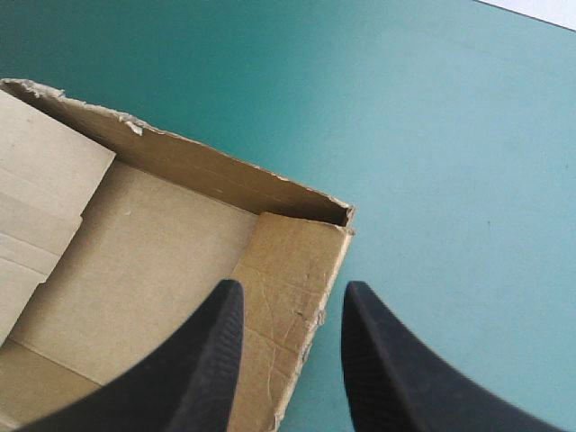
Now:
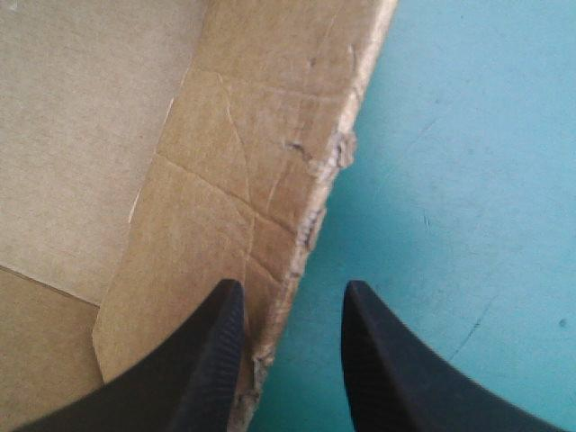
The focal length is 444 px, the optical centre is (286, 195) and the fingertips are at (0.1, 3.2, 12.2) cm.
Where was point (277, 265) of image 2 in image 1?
[288, 370]
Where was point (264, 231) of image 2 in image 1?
[281, 354]
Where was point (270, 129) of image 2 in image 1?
[286, 303]
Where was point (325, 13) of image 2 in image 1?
[314, 256]
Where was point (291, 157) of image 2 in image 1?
[296, 318]
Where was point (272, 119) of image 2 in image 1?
[287, 298]
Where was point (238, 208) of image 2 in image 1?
[267, 342]
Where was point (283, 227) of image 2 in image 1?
[291, 351]
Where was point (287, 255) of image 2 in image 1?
[293, 365]
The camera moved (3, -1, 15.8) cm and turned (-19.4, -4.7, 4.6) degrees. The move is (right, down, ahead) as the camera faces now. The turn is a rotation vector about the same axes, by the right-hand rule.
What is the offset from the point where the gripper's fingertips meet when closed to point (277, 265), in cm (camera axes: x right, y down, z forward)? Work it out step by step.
Match in image 1: (288, 370)
Lens distortion: small
Without the rotation = (288, 370) rotated by (19.4, 4.7, -4.6) degrees = (331, 210)
Shift in y = 210 − 265 = -55 px
Pixels from centre = 210 − 195 = 15 px
Depth = (focal length × move down − pixels from centre × move ahead) / shift = (444 × (-1) − 15 × 15.8) / (-55) = (-444 − 237) / (-55) = -681 / (-55) = 12.4 cm
Right of the camera = (x − centre x) × depth / focal length = (277 − 286) × 12.4 / 444 = -0.3 cm
Down from the camera = (y − centre y) × depth / focal length = (265 − 195) × 12.4 / 444 = 2.0 cm
Offset = (right, down, depth) − fingertips = (-0.3, 2.0, 12.4) − (0.1, 3.2, 12.2) = (-0.4, -1.2, 0.2) cm
If I closed now, would that point be between the fingertips? maybe
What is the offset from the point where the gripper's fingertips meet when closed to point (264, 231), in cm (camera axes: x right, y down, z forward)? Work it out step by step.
Match in image 1: (281, 354)
Lens distortion: small
Without the rotation = (281, 354) rotated by (19.4, 4.7, -4.6) degrees = (323, 196)
Shift in x = 323 − 264 = 59 px
Pixels from centre = 323 − 286 = 37 px
Depth = (focal length × move right − pixels from centre × move ahead) / shift = (444 × 3 − 37 × 15.8) / 59 = (1332 − 584.6) / 59 = 747.4 / 59 = 12.7 cm
Right of the camera = (x − centre x) × depth / focal length = (264 − 286) × 12.7 / 444 = -0.6 cm
Down from the camera = (y − centre y) × depth / focal length = (231 − 195) × 12.7 / 444 = 1.0 cm
Offset = (right, down, depth) − fingertips = (-0.6, 1.0, 12.7) − (0.1, 3.2, 12.2) = (-0.7, -2.2, 0.5) cm
If I closed now, would that point be between the fingertips? no
